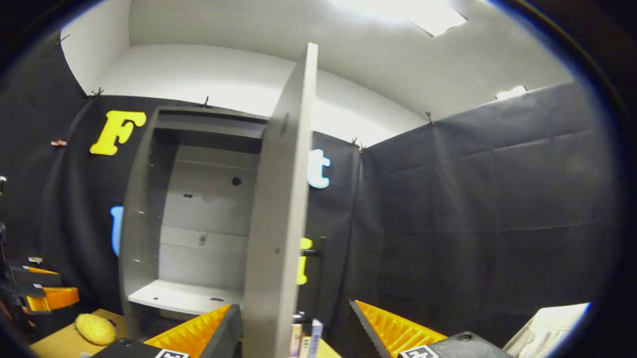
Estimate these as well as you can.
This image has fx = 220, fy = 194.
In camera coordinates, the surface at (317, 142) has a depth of 1.302 metres.
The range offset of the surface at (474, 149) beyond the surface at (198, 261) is 0.152 metres.
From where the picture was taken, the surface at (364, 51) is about 1.701 metres away.
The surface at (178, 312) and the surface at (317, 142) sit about 1.224 metres from each other.
